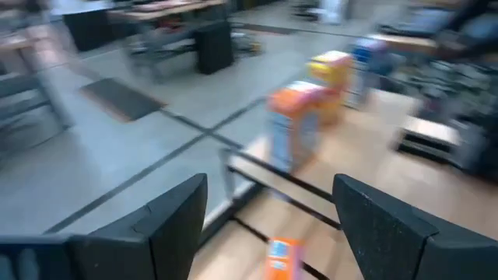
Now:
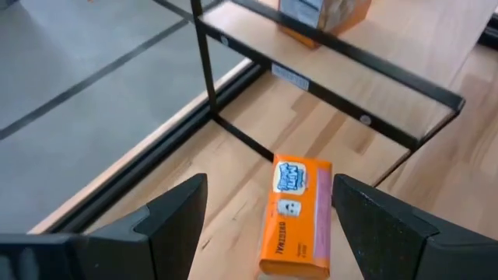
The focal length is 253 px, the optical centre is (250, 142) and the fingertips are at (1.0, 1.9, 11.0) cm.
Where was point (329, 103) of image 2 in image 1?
[308, 213]
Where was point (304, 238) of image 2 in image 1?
out of view
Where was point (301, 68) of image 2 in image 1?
[282, 191]
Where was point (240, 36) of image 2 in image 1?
[247, 171]
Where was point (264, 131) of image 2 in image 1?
[265, 227]
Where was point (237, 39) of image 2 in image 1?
[246, 173]
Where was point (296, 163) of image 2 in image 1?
[284, 242]
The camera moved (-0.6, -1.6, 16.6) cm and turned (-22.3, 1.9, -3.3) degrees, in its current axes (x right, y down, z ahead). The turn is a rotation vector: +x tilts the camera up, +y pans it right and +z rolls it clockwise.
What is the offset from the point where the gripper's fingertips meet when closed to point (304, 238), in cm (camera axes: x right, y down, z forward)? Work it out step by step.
Same point in image 1: out of view, so can't triangulate
Depth by eye ~ 14.2 cm
Right of the camera = (x - centre x) * depth / focal length = (304 - 250) * 14.2 / 253 = 3.0 cm
Down from the camera = (y - centre y) * depth / focal length = (238 - 142) * 14.2 / 253 = 5.4 cm
Offset = (right, down, depth) - fingertips = (3.0, 5.4, 14.2) - (1.0, 1.9, 11.0) = (2.0, 3.5, 3.2) cm
Between the fingers? no
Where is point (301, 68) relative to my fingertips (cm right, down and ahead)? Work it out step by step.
Same point in image 1: (282, 191)
Lens distortion: small
With the camera's turn undone = (282, 191) rotated by (22.3, -1.9, 3.3) degrees = (273, 93)
Disparity in x = 273 - 301 = -28 px
Pixels from centre = 273 - 250 = 23 px
Depth = (focal length * move right - pixels from centre * move ahead) / disparity = (253 * (-0.6) - 23 * 16.6) / (-28) = (-151.8 - 381.8) / (-28) = -533.6 / (-28) = 19.1 cm
Right of the camera = (x - centre x) * depth / focal length = (301 - 250) * 19.1 / 253 = 3.9 cm
Down from the camera = (y - centre y) * depth / focal length = (68 - 142) * 19.1 / 253 = -5.6 cm
Offset = (right, down, depth) - fingertips = (3.9, -5.6, 19.1) - (1.0, 1.9, 11.0) = (2.9, -7.5, 8.1) cm
Between the fingers? no
